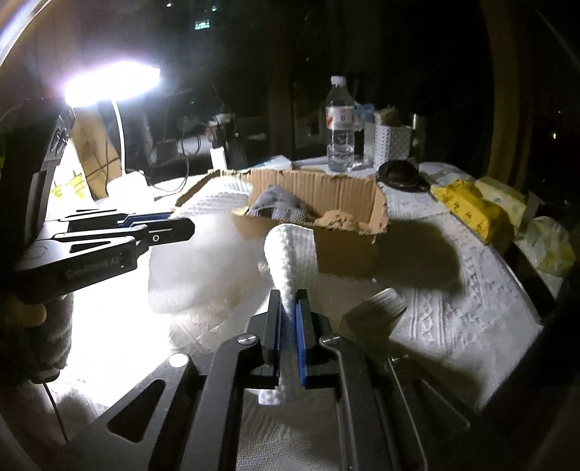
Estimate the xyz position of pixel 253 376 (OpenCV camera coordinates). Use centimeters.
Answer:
(-1.2, 4.8, 6.6)

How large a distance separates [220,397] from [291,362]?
0.060 m

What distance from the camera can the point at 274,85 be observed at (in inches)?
18.76

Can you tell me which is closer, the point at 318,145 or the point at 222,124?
the point at 222,124

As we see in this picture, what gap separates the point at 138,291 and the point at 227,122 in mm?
369

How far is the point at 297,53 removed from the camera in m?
0.429

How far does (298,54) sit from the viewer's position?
432 millimetres

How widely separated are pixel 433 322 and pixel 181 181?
21.70 inches

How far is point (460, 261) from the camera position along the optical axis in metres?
0.239

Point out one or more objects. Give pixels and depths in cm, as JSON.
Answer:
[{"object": "box", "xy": [348, 254], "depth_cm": 21.7}, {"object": "small paper-wrapped block", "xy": [377, 308], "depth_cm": 13.4}]

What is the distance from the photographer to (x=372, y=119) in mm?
461

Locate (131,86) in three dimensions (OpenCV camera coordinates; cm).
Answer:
(-24.8, -23.9, 22.9)

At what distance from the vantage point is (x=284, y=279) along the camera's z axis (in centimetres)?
12.0

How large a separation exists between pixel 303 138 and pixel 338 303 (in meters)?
0.498

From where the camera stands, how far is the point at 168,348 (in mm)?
175

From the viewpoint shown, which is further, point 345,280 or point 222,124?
point 222,124

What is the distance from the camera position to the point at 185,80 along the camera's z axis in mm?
411

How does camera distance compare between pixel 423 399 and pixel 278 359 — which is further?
pixel 278 359
